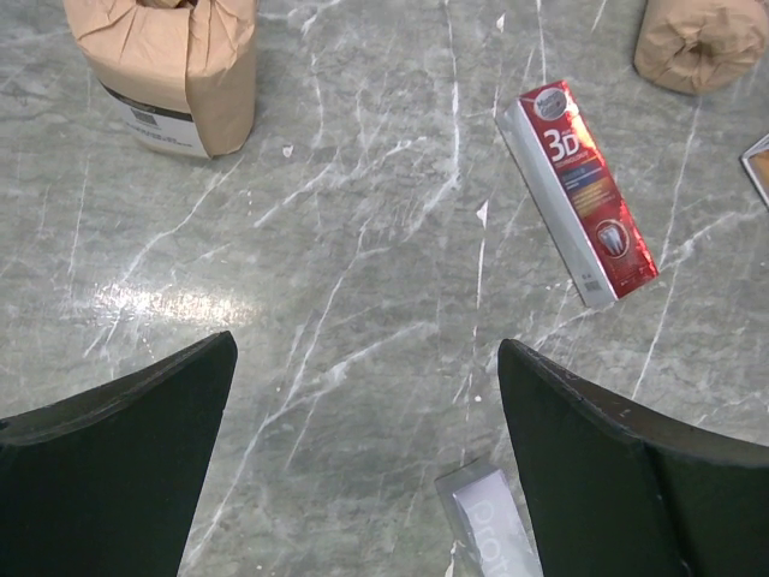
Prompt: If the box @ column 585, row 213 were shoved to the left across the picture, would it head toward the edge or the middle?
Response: the middle

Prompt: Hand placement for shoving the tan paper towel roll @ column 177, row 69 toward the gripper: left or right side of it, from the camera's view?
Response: left

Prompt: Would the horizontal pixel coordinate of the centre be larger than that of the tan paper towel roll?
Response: yes

